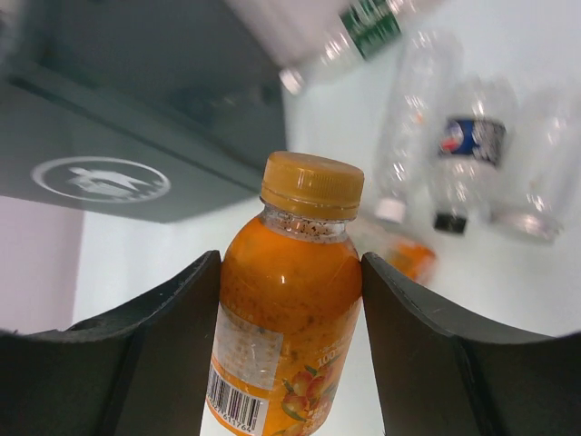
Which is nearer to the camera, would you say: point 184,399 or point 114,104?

point 184,399

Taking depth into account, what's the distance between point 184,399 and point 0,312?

30.0 inches

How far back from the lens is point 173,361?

3.5 inches

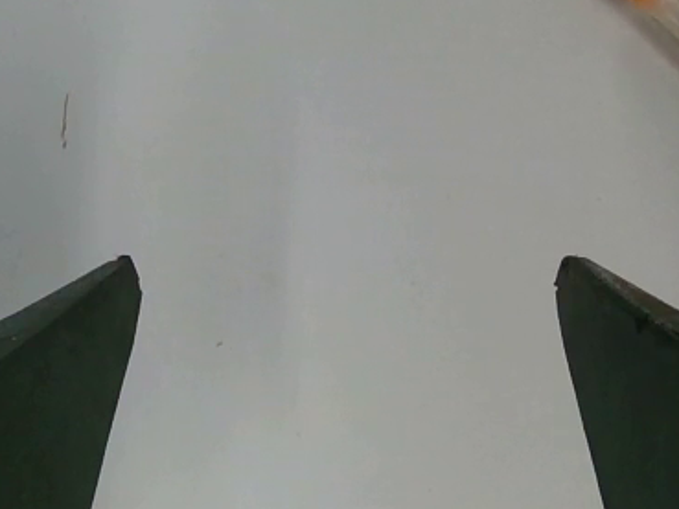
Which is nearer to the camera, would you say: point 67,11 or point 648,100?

point 67,11

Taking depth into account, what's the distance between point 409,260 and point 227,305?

3.7 inches

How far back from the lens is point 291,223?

13.8 inches

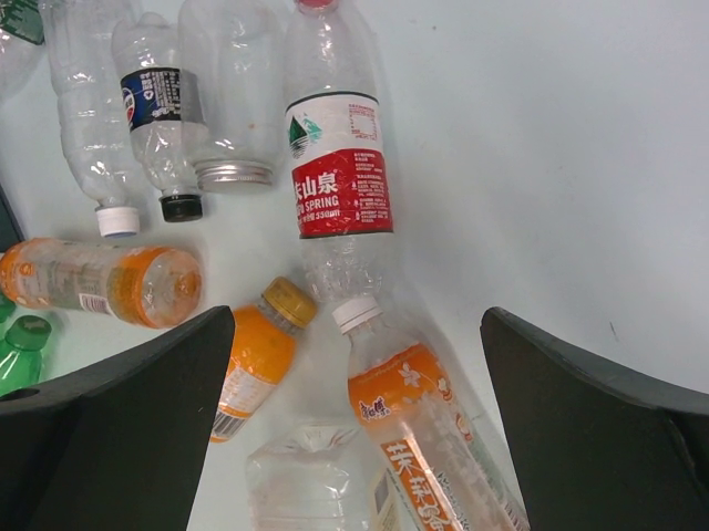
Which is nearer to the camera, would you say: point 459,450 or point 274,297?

point 459,450

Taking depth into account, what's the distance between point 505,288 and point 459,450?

4.2 inches

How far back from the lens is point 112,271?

12.7 inches

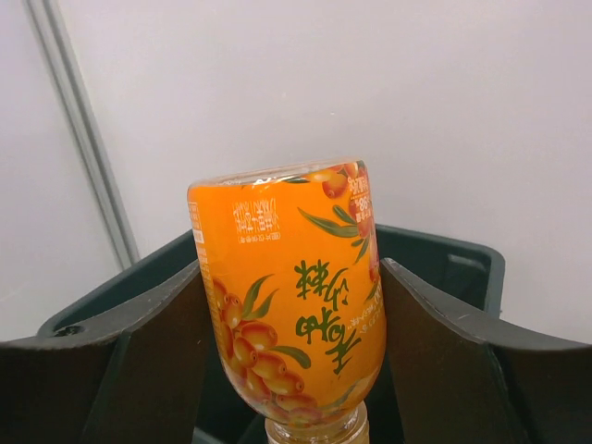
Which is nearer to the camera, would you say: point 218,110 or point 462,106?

point 462,106

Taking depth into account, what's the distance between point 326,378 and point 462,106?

10.9 inches

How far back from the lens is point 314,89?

14.3 inches

